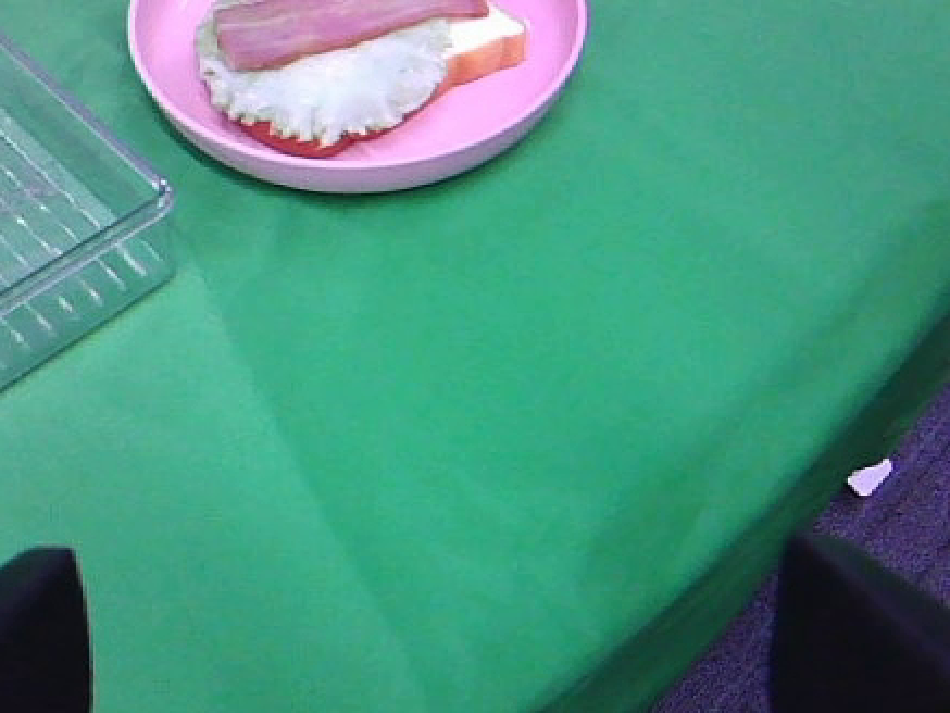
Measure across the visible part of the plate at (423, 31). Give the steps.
Physical size ~ 20.7 cm
Endpoints: (129, 31), (585, 31)
Apparent size = 585 - 129 = 456 px
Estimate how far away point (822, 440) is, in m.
0.42
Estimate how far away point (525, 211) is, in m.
0.47
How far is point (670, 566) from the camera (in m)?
0.38
